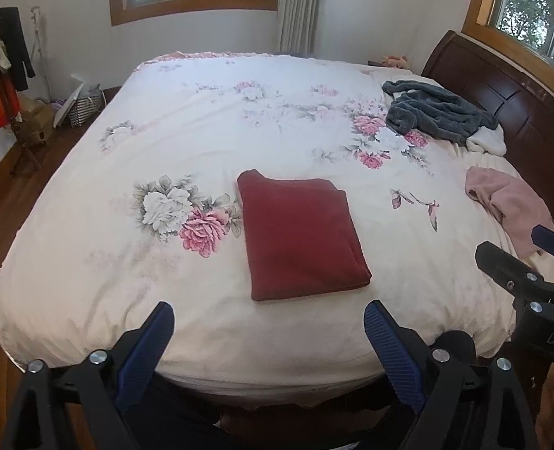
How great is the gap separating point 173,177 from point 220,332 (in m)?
0.423

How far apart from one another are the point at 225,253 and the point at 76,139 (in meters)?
2.005

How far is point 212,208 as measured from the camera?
57.5 cm

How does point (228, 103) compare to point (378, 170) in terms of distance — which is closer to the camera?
point (378, 170)

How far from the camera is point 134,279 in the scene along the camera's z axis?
441 mm

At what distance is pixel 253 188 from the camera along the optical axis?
57.8 centimetres

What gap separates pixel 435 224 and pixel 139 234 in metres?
0.768

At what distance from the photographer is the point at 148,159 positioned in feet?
2.198

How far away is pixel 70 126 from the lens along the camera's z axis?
164.7 cm

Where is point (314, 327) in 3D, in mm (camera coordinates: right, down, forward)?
(69, 186, 434)

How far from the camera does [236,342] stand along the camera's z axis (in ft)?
1.326

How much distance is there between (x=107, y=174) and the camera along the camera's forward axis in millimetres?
616

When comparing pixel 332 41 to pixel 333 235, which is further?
pixel 332 41

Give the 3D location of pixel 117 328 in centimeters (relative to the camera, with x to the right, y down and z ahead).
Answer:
(-29.4, 18.9, 37.2)

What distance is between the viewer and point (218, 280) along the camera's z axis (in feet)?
1.535

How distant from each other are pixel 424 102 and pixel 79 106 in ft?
8.211

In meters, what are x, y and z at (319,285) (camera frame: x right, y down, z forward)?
(0.081, 0.114, 0.466)

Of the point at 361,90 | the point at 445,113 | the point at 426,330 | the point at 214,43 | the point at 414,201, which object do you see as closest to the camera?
the point at 426,330

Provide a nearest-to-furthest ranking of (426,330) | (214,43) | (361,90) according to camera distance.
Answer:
(426,330)
(361,90)
(214,43)

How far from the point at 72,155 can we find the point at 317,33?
1965 mm

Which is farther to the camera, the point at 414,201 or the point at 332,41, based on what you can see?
the point at 332,41

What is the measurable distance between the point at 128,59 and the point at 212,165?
194.2 centimetres

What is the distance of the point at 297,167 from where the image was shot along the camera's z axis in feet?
2.356
